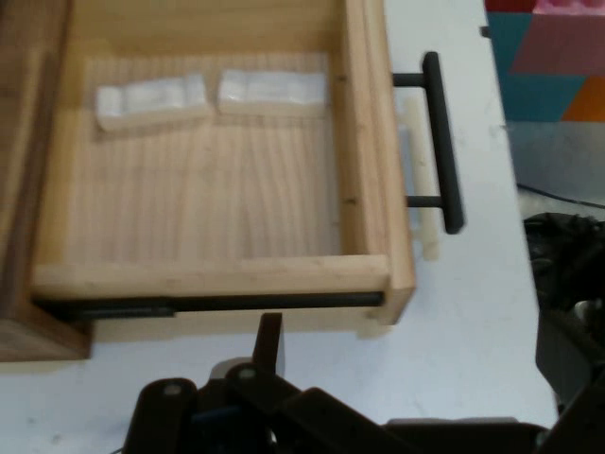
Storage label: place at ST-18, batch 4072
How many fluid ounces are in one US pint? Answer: 16 fluid ounces
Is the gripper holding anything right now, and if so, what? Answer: Nothing that can be seen
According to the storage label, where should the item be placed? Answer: ST-18
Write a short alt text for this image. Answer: A robot gripper near an open wooden drawer with two small whitish objects inside.
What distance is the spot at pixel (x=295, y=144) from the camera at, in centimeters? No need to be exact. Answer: 55
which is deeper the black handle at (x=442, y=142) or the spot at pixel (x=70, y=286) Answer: black handle at (x=442, y=142)
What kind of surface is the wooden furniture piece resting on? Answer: It is on a white, slightly marked tabletop.
